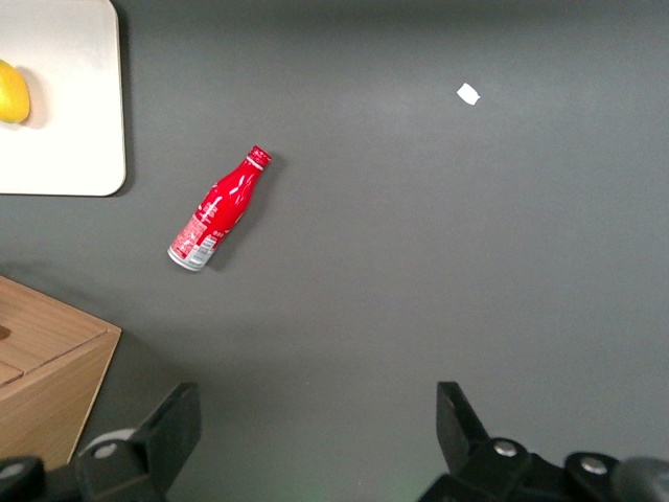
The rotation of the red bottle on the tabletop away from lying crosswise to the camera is 53 degrees.
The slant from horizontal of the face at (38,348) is 89 degrees.
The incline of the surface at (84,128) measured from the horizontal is 1 degree.
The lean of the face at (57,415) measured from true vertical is 3 degrees.
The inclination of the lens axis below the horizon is 83 degrees.
